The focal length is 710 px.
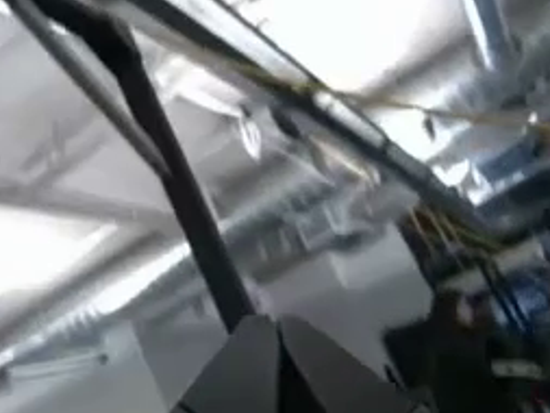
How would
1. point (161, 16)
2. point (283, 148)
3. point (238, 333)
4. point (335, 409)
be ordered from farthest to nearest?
1. point (283, 148)
2. point (161, 16)
3. point (238, 333)
4. point (335, 409)

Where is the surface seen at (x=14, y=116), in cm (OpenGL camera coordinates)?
(-128.0, 44.0, -336.4)

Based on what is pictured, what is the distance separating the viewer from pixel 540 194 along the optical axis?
5.564 m

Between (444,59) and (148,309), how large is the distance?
9.571 ft

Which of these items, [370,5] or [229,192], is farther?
[229,192]

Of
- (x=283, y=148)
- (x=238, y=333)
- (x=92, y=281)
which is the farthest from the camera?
(x=92, y=281)

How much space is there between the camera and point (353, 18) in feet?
12.208

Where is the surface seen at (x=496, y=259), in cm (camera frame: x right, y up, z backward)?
(164.6, -40.3, -542.1)

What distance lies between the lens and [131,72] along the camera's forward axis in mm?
955

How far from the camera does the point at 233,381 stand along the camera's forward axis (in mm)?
80

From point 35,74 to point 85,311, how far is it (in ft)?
8.753

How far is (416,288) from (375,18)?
2277mm

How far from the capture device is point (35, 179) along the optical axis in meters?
3.898

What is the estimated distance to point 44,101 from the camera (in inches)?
133.09

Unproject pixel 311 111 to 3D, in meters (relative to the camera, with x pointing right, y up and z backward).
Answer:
(0.144, 0.386, -2.930)

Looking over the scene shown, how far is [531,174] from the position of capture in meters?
5.624

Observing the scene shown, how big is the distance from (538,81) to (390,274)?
69.67 inches

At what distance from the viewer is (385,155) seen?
3.743 meters

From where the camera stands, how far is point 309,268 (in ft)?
17.395

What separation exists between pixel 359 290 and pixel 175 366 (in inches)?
61.66

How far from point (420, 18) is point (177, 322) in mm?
2975
